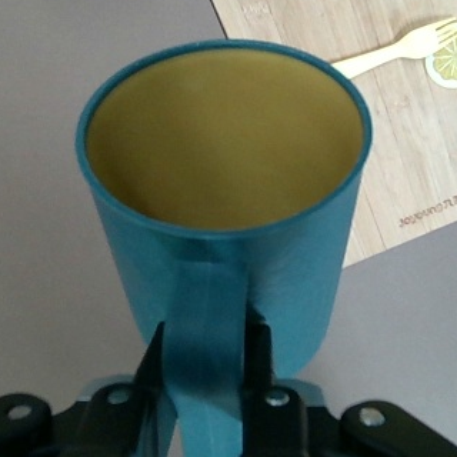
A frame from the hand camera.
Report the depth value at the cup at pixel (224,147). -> Approximately 0.206 m.
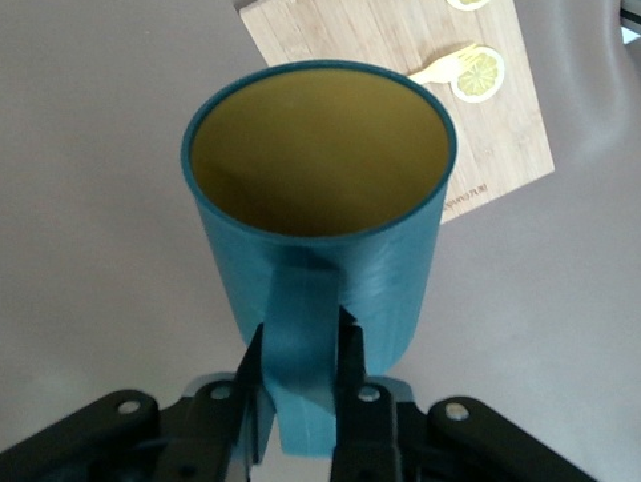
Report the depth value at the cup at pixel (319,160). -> Approximately 0.207 m.
